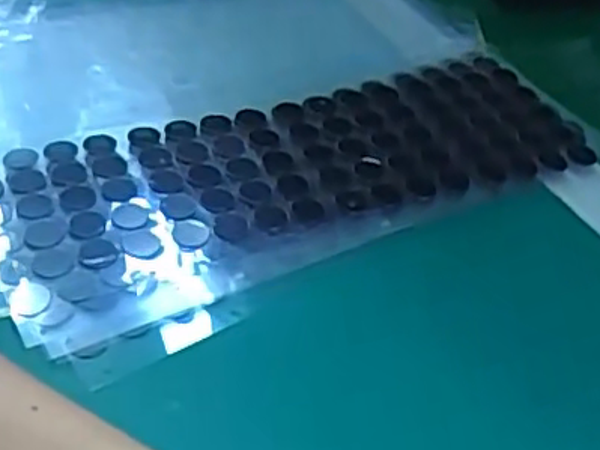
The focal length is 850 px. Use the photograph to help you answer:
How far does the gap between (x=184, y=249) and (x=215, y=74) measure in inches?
5.50

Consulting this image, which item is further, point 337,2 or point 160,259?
point 337,2

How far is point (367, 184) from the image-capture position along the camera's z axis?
1.364ft

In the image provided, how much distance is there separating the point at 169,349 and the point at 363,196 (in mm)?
126

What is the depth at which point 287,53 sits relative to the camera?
1.594ft

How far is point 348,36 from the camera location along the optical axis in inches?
19.80

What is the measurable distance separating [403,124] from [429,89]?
0.129ft

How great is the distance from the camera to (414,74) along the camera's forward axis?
0.485 m

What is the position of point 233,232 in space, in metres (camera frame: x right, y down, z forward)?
(-0.030, 0.003, 0.381)

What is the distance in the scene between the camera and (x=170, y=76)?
18.60 inches

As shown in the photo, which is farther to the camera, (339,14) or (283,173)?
(339,14)

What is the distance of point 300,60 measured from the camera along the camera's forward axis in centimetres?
47.9

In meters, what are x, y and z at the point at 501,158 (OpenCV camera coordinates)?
(0.103, -0.034, 0.441)

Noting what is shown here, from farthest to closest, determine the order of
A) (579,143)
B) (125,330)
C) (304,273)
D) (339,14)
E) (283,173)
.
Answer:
(339,14), (579,143), (283,173), (304,273), (125,330)

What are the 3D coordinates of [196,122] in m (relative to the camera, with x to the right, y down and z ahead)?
(-0.054, -0.053, 0.437)

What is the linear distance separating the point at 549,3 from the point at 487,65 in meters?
0.129

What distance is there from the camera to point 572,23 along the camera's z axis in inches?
24.33

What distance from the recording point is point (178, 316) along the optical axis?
34.6 cm

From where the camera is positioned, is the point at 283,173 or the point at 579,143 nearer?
the point at 283,173

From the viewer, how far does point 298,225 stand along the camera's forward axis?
15.40 inches

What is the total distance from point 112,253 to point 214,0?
24.4 centimetres

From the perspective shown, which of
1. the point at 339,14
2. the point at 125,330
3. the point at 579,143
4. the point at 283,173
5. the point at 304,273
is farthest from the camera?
the point at 339,14

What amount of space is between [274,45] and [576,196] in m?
0.189
